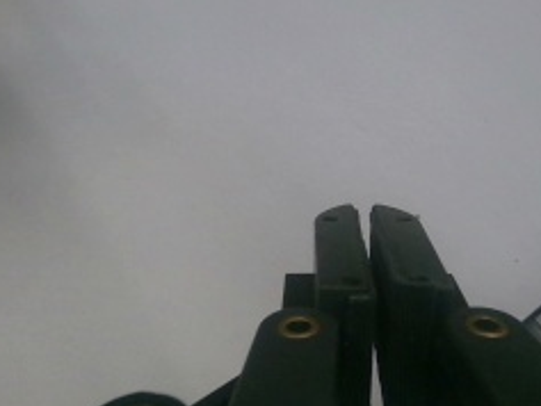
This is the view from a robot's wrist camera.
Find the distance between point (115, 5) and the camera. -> 33.3 centimeters
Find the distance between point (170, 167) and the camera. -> 25.5 centimeters
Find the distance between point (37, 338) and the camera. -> 20.7 centimeters
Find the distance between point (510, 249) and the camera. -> 22.3 centimeters
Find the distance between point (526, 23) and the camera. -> 31.6 centimeters
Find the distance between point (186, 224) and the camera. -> 23.6 centimeters
